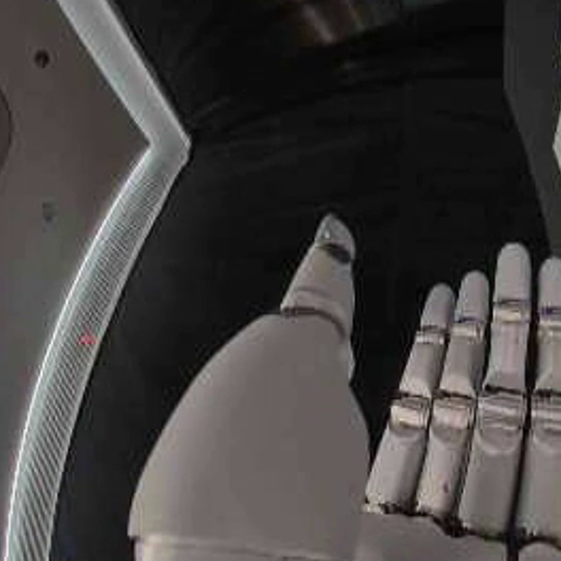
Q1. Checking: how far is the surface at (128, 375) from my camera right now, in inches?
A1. 44.0 inches

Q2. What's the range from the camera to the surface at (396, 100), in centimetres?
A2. 113.4 centimetres

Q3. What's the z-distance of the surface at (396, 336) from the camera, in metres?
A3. 0.668 metres

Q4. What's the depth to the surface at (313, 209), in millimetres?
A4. 1023 millimetres

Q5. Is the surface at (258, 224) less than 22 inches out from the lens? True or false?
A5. False

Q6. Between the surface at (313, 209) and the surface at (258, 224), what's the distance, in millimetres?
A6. 226 millimetres

